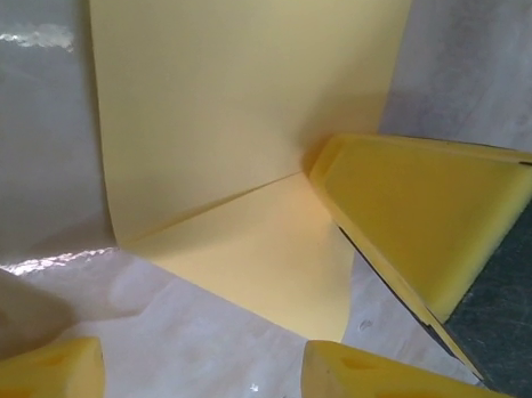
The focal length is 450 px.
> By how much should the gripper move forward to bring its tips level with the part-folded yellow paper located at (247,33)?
3.1 centimetres
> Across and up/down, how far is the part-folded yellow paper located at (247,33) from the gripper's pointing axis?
Right by 0.9 centimetres and up by 6.1 centimetres
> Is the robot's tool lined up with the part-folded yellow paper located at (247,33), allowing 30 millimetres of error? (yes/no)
No
